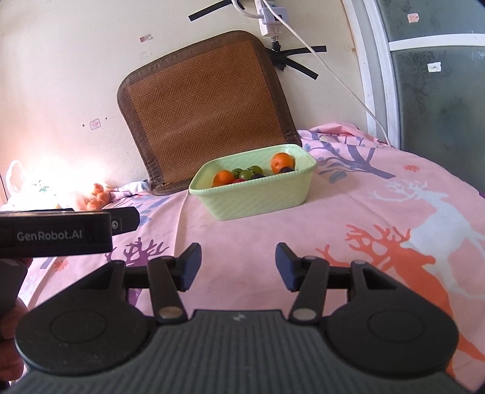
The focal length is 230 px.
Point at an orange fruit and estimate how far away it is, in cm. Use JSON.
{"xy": [282, 160], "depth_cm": 37.6}
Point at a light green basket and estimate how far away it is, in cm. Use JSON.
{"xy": [278, 192], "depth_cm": 27.3}
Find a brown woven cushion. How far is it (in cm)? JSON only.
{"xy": [209, 100], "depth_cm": 49.6}
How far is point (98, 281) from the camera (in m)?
0.069
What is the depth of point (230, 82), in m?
0.482
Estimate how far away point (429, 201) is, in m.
0.209
